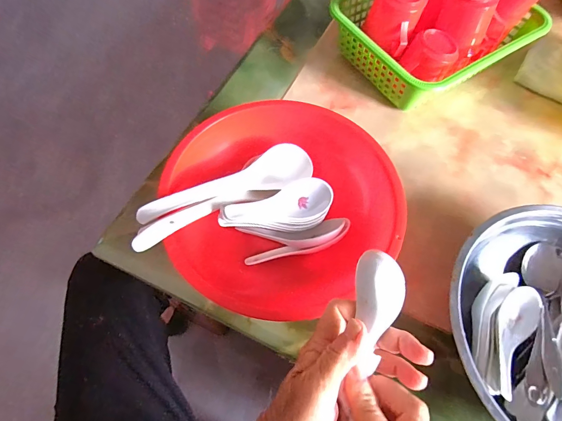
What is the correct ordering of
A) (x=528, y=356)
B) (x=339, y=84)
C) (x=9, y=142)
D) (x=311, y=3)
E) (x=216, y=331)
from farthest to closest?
(x=9, y=142) > (x=216, y=331) > (x=311, y=3) > (x=339, y=84) > (x=528, y=356)

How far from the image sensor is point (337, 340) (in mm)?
228

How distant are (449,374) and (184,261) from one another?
0.295 m

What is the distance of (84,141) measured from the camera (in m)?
1.127

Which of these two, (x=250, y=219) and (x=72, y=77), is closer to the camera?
(x=250, y=219)

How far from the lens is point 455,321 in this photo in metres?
0.313

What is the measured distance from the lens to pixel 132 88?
1164 millimetres

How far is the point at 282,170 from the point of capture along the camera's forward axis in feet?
1.328

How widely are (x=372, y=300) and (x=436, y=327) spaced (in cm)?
17.5

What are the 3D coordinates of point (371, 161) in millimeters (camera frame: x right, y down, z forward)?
(102, -56, 378)

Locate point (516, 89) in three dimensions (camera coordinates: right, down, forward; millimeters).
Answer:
(382, -197, 541)

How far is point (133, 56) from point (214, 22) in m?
0.809

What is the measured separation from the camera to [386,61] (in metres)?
0.456

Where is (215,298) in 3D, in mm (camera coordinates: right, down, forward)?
(-60, 81, 306)

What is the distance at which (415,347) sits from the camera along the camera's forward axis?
0.777 feet

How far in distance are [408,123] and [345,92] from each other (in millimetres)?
109

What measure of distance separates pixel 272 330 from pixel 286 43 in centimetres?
44.9

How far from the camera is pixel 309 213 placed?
1.256ft

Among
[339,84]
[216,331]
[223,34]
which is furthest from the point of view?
[223,34]

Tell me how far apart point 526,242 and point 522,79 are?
312 millimetres

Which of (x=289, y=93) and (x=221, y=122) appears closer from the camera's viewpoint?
(x=221, y=122)

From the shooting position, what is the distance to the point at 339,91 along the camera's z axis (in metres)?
0.527

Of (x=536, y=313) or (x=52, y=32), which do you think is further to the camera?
(x=52, y=32)
